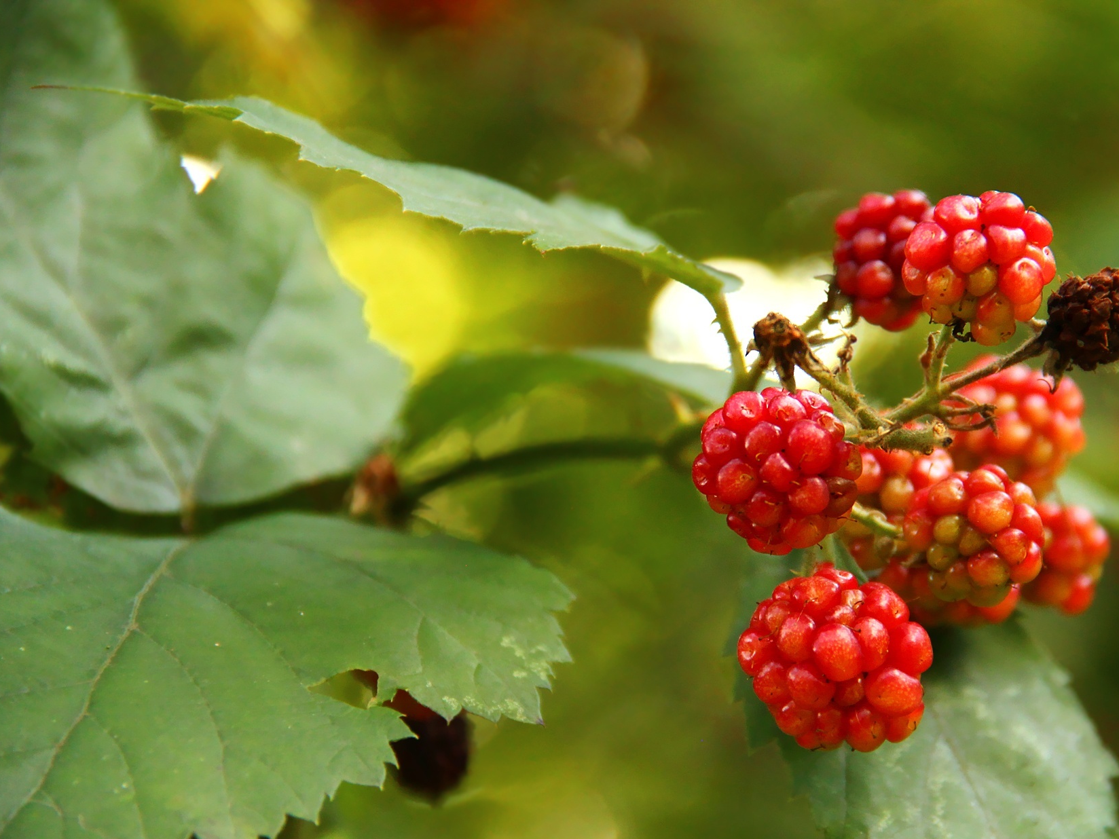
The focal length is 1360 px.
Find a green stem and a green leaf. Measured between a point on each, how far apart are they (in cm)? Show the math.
Green stem: at (958, 382), depth ≈ 10.2 cm
Green leaf: at (464, 193), depth ≈ 10.8 cm
Offset in the image plane ≈ 4.1 cm
Depth offset = 10.8 - 10.2 = 0.6 cm
Straight-line distance = √(offset in the image plane² + depth offset²) = √(4.1² + 0.6²) = 4.1 cm
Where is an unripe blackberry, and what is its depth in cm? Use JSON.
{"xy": [837, 662], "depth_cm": 9.6}
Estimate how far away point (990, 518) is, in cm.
10.1
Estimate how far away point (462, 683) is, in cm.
10.3
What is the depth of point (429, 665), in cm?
10.4
